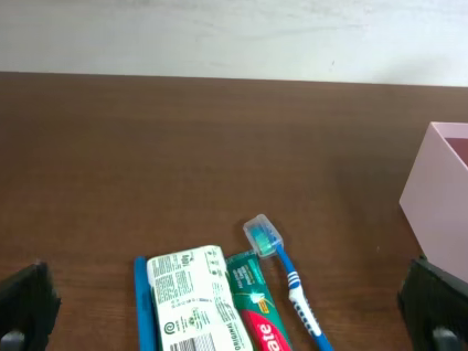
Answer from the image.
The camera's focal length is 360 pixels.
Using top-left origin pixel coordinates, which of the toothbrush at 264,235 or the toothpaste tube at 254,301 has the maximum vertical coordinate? the toothpaste tube
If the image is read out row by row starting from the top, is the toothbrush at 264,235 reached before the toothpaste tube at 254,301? yes
